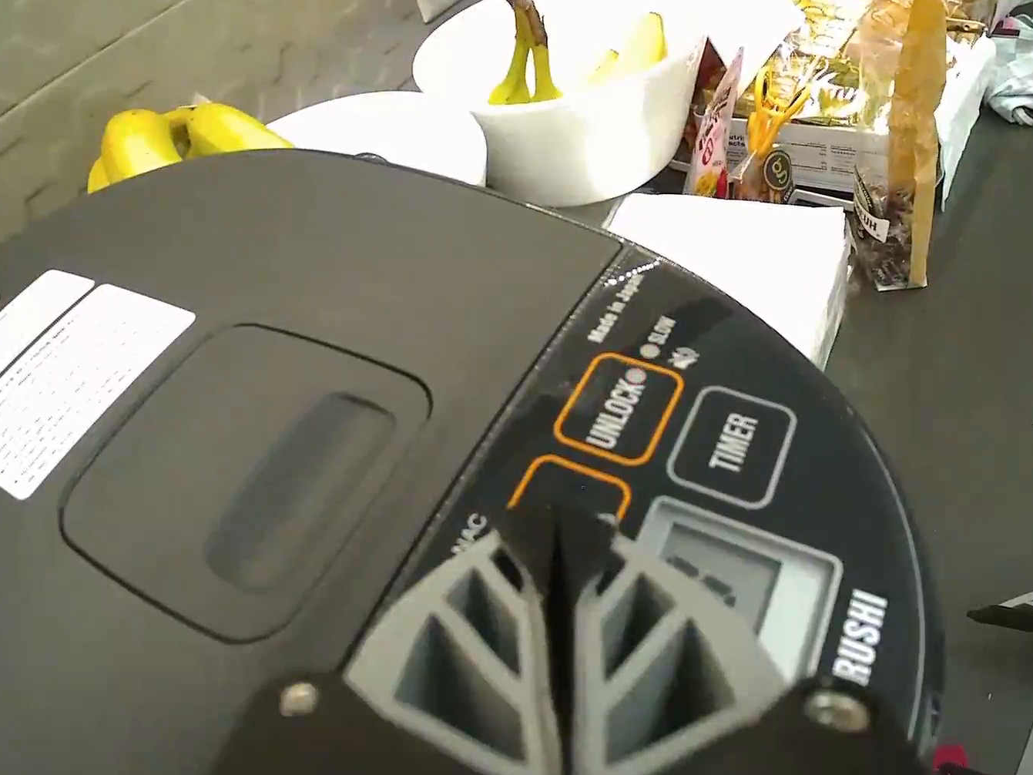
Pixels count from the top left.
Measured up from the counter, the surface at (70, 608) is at 0.339m.
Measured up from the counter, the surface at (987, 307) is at 0.000m.
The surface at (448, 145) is 0.202m above the counter.
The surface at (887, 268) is 0.022m above the counter.
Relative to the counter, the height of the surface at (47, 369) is 0.344m.
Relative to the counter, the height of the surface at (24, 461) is 0.342m.
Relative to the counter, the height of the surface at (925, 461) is 0.000m.
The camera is 0.439m above the counter.
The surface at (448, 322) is 0.338m above the counter.
